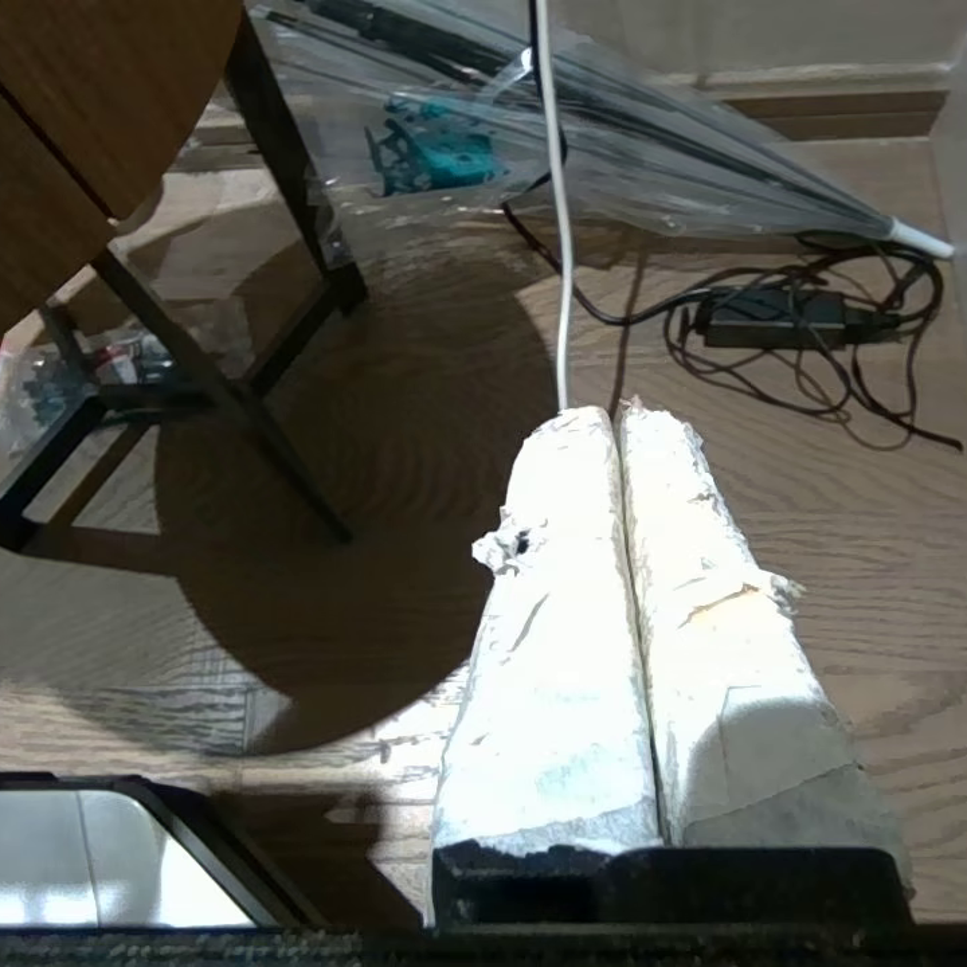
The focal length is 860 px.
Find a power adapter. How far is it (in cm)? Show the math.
Position in the image: (747, 320)
Opposite edges: (699, 318), (887, 318)
Span in pixels = 887 − 699 = 188 px
True span ≈ 15.6 cm
Depth = focal length × true span ÷ span in pixels = 860 × 15.6 ÷ 188 = 71.4 cm
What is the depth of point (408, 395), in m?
0.728
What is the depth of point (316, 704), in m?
0.665
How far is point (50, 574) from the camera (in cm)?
70.6
